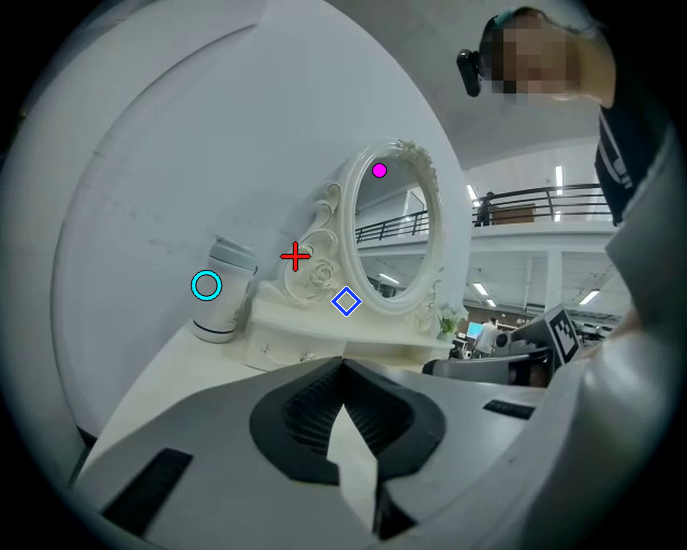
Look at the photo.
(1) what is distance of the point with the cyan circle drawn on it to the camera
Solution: 8.9 inches.
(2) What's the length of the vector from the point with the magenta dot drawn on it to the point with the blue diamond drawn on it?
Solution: 18.9 inches.
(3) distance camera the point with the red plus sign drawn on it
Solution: 13.7 inches.
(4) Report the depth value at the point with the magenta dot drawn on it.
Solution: 20.6 inches.
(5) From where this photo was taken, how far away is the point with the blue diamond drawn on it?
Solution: 17.1 inches.
